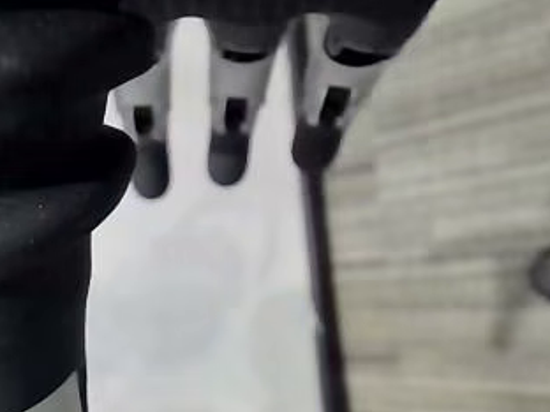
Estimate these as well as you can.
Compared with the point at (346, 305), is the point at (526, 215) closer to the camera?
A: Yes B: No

A: Yes

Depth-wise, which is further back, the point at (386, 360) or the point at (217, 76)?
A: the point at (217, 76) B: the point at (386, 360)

B: the point at (386, 360)

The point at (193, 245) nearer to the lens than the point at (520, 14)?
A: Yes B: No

A: Yes

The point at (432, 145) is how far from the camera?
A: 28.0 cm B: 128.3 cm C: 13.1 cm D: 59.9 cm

D: 59.9 cm

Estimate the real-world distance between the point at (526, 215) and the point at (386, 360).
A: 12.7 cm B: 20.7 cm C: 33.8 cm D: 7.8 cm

B: 20.7 cm

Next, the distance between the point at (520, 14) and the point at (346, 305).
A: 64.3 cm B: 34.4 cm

B: 34.4 cm

